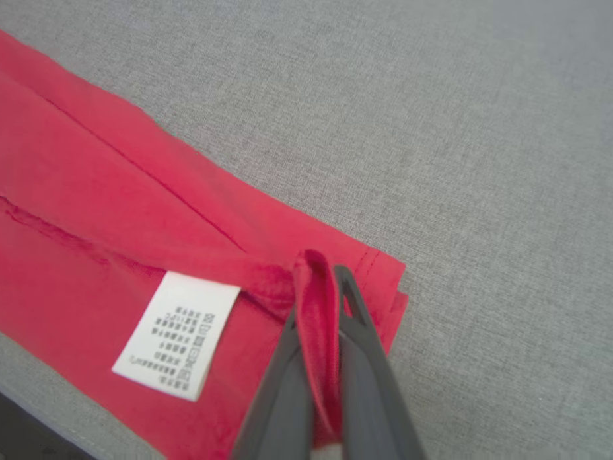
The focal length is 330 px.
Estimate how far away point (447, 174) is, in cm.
15.6
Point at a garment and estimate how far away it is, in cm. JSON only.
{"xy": [37, 247], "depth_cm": 15.7}
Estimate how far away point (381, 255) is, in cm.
14.2
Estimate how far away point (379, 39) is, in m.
0.18
